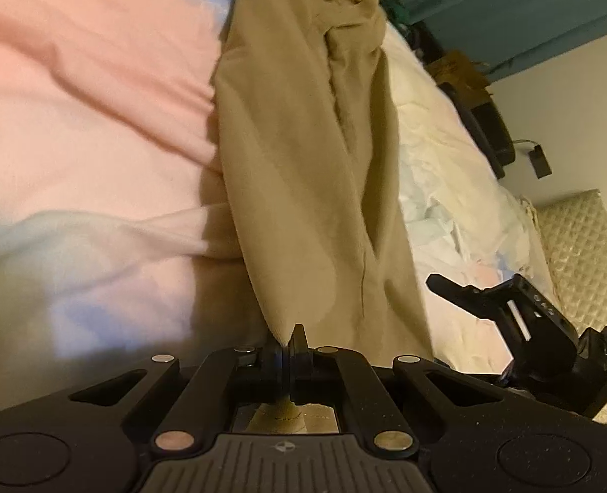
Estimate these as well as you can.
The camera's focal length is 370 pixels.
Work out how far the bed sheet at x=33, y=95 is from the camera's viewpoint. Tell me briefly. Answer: The depth of the bed sheet at x=33, y=95 is 110 mm.
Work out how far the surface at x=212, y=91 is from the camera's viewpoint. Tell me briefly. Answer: The depth of the surface at x=212, y=91 is 192 mm.
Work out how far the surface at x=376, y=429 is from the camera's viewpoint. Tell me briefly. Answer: The depth of the surface at x=376, y=429 is 63 mm.
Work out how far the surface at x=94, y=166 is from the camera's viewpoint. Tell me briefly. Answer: The depth of the surface at x=94, y=166 is 130 mm.
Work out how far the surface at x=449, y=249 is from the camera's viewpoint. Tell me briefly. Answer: The depth of the surface at x=449, y=249 is 492 mm.
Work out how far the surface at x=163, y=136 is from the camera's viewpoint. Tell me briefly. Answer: The depth of the surface at x=163, y=136 is 161 mm.
